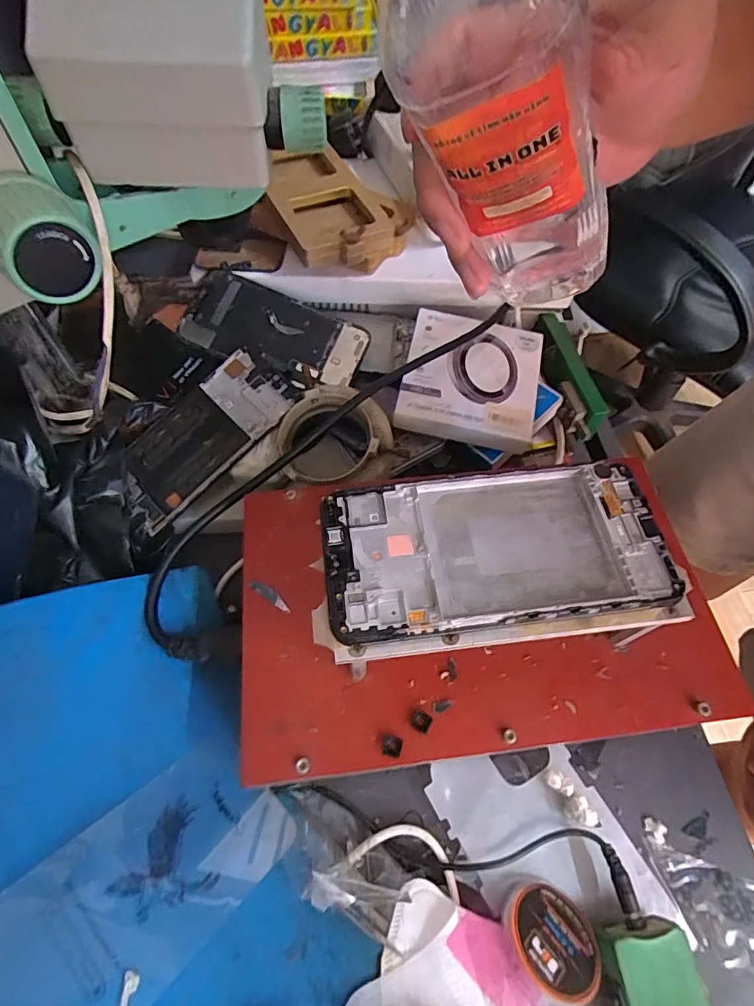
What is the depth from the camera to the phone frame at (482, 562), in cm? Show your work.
Opposite edges: (325, 580), (665, 539)
Actual size across the line of sight ≈ 15.8 cm
Apparent size = sqrt((665 - 325)^2 + (580 - 539)^2) = 342 px
Focal length ≈ 490 px
Distance from the camera = focal length * actual size / apparent size = 490 * 15.8 / 342 = 22.6 cm
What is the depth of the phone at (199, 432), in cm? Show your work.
Opposite edges: (137, 501), (275, 375)
Actual size across the line of sight ≈ 13.9 cm
Apparent size = sqrt((275 - 137)^2 + (501 - 375)^2) = 187 px
Distance from the camera = focal length * actual size / apparent size = 490 * 13.9 / 187 = 36.4 cm
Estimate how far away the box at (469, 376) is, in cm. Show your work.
Opposite edges: (400, 384), (534, 412)
Actual size across the line of sight ≈ 10.9 cm
Apparent size = sqrt((534 - 400)^2 + (412 - 384)^2) = 137 px
Distance from the camera = focal length * actual size / apparent size = 490 * 10.9 / 137 = 39.0 cm
